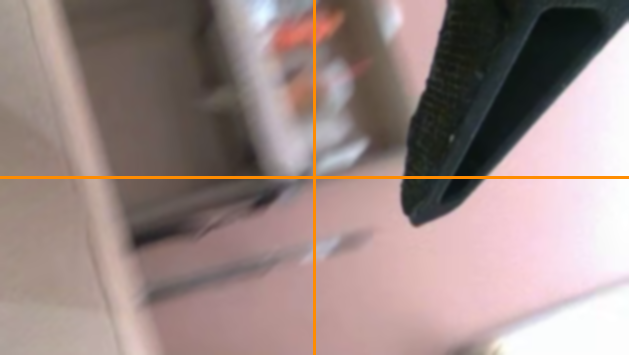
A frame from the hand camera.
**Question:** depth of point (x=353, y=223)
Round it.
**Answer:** Roughly 1.5 m.

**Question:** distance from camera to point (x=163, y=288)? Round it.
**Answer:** That's 1.3 m.

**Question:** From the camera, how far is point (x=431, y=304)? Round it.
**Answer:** Maybe 1.5 m.

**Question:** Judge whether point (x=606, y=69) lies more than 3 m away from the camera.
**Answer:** no

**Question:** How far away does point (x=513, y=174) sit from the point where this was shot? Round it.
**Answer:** Somewhere near 1.6 m.

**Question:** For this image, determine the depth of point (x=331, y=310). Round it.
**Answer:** It's about 1.5 m away.

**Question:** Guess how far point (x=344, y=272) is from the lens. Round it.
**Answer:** That's 1.5 m.

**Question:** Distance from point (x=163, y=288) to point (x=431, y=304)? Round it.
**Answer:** I'd say 0.6 m.

